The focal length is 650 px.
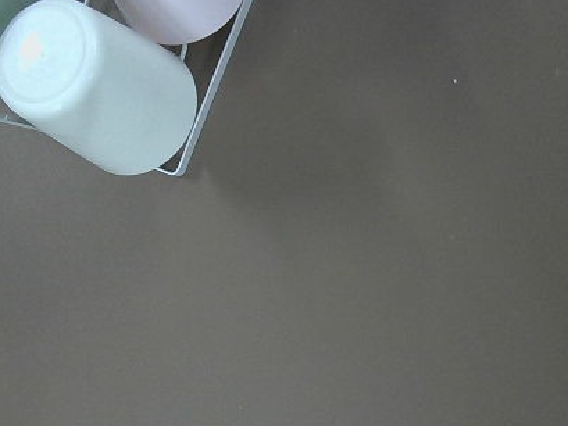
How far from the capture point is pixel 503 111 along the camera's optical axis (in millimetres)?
404

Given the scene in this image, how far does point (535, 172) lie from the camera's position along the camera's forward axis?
402 mm

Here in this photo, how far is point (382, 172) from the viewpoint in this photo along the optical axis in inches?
16.37

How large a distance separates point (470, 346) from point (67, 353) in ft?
0.90

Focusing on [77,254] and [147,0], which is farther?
[77,254]

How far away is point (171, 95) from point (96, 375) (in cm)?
22.5

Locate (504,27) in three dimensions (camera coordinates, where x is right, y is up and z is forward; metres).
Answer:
(0.136, 0.115, 0.403)

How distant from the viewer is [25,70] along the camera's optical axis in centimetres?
27.7

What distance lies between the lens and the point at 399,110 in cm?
41.3

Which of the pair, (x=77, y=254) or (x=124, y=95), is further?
(x=77, y=254)

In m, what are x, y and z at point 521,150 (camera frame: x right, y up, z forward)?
(0.146, 0.038, 0.403)

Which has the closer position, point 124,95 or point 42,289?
point 124,95

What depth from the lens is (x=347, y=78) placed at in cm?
41.8

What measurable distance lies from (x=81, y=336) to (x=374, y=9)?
0.975 feet

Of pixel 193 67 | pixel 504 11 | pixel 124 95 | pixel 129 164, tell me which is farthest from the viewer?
pixel 193 67

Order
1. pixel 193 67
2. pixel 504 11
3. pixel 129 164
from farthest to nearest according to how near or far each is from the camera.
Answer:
1. pixel 193 67
2. pixel 504 11
3. pixel 129 164

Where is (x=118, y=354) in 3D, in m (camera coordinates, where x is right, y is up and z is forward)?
(-0.115, -0.099, 0.445)

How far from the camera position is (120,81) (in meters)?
0.29

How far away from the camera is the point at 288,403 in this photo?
428 millimetres

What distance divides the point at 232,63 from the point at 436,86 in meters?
0.13

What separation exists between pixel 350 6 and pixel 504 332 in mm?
228

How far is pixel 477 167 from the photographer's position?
16.02 inches

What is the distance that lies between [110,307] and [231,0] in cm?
22.8
